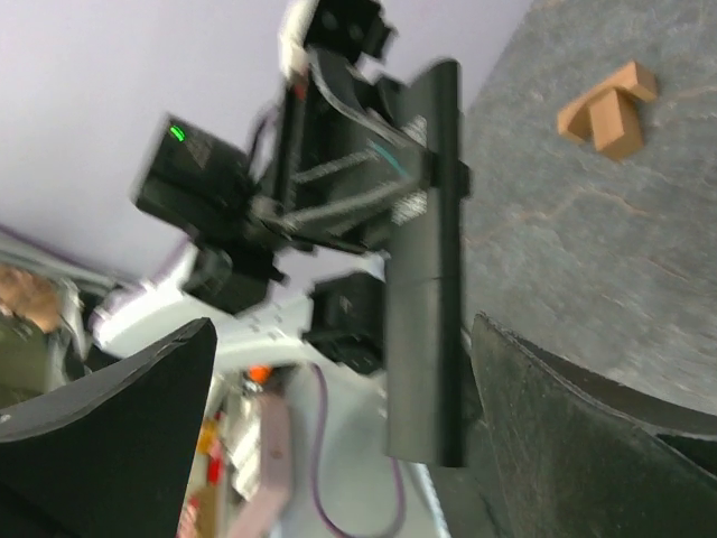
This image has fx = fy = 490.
What depth does the camera see the point at (11, 359) at, in cm? Round it.
=> around 335 cm
The point at (640, 316) and the point at (500, 26): which one is nearer to the camera?
=> the point at (640, 316)
Which one is more in the foreground, the point at (532, 193) or the point at (131, 145)?
=> the point at (532, 193)
